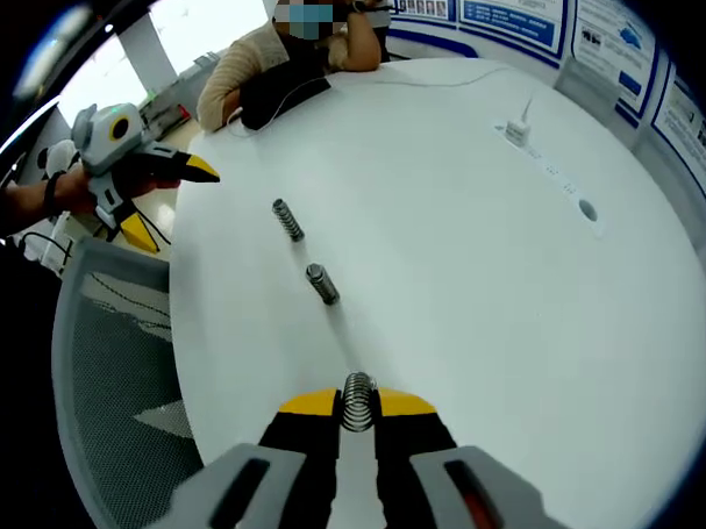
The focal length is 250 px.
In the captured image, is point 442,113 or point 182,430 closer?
point 182,430

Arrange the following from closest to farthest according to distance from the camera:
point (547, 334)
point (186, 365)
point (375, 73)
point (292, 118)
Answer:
1. point (547, 334)
2. point (186, 365)
3. point (292, 118)
4. point (375, 73)

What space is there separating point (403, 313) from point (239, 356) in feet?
0.545

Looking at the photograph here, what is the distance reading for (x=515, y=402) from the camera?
0.154m

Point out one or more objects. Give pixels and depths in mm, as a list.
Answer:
- spring (356, 397): 105 mm

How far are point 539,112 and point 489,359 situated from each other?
1.952ft

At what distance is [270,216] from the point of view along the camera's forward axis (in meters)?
0.295

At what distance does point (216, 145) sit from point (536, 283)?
626 millimetres

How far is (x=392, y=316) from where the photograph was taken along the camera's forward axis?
213 mm

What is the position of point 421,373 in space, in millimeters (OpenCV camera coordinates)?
(57, 91, 185)

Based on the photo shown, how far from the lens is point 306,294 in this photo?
9.29 inches

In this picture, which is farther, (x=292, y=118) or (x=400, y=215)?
(x=292, y=118)

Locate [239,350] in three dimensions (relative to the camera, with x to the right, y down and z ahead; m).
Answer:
(-0.115, 0.085, 0.217)

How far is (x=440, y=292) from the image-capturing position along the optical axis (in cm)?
21.6

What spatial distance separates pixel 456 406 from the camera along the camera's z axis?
6.52 inches

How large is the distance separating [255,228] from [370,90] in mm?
419

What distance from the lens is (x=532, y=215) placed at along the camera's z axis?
0.241m

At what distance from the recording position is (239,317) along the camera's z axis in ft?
0.768
